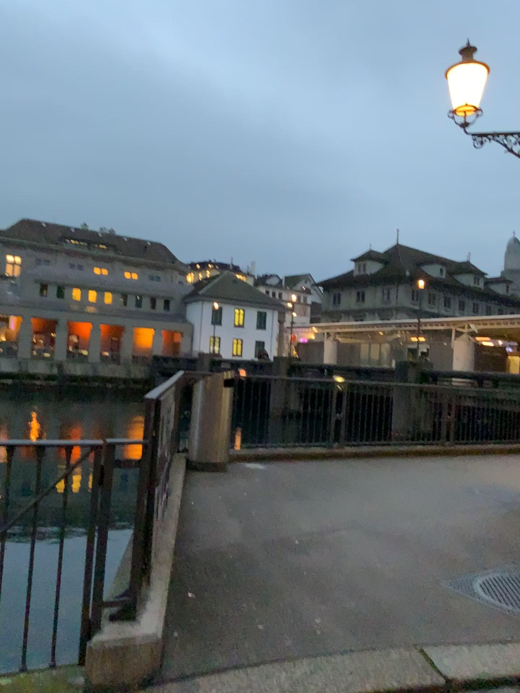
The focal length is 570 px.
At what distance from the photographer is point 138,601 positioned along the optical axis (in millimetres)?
2715

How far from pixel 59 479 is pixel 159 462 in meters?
0.48

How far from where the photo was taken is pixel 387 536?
443 cm

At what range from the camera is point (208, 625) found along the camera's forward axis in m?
2.92

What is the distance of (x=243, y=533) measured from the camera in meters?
4.28

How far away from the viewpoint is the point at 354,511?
16.3 ft

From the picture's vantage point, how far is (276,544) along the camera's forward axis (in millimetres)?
4094

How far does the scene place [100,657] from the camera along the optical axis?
2.42 meters

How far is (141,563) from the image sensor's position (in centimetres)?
277

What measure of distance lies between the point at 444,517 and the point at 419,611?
181 centimetres

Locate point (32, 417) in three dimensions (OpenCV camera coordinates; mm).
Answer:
(-953, 328, 2418)

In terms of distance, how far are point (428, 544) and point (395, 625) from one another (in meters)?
1.38

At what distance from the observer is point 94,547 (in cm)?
251

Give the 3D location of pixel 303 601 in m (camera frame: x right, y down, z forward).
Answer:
(0.25, 1.49, 3.26)

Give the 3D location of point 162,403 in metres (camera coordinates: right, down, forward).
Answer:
(-0.45, 0.30, 2.70)
